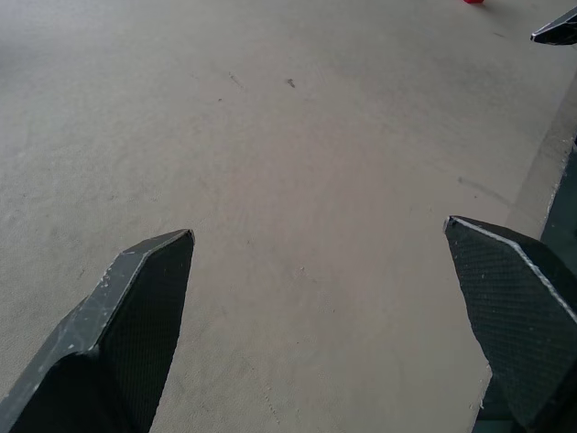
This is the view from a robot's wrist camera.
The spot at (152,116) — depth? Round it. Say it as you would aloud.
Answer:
eighteen centimetres
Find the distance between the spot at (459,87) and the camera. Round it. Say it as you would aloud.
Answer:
twenty-nine centimetres
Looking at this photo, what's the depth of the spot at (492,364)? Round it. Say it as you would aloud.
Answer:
eight centimetres
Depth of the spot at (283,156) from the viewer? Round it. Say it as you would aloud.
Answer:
nineteen centimetres
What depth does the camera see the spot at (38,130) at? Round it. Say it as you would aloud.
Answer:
sixteen centimetres
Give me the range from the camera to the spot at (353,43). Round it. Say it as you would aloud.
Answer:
twenty-nine centimetres
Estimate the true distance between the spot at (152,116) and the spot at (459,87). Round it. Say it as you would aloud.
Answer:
twenty-four centimetres
